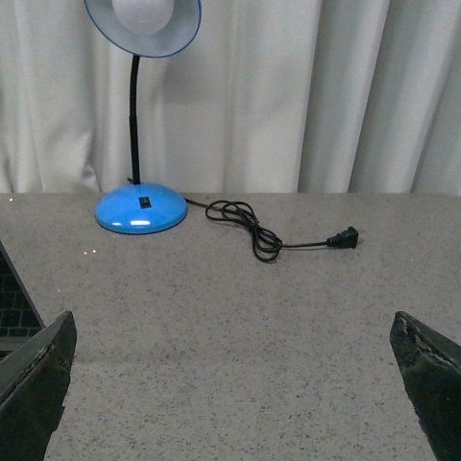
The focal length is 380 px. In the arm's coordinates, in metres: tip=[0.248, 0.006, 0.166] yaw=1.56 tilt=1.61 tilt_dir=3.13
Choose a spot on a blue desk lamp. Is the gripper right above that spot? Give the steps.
Blue desk lamp: pixel (146, 28)
Where the gripper would land: below the picture
Offset right in the picture ≈ -0.055 m
Offset up in the picture ≈ 0.355 m
Picture right, in the arm's axes = (cos(yaw), sin(yaw)) = (cos(1.56), sin(1.56)) = (0.011, 1.000)
Picture up, in the arm's axes = (-sin(yaw), cos(yaw)) = (-1.000, 0.011)
Move = offset right × picture right + offset up × picture up = -0.055 × (0.011, 1.000) + 0.355 × (-1.000, 0.011) = (-0.356, -0.051) m
New position = tip + move = (0.248, 0.006) + (-0.356, -0.051) = (-0.108, -0.045) m
Length of the move = √((-0.356)² + (-0.051)²) = 0.360 m
Lined up (within 0.02 m)? 0.360 ≥ 0.02, so no
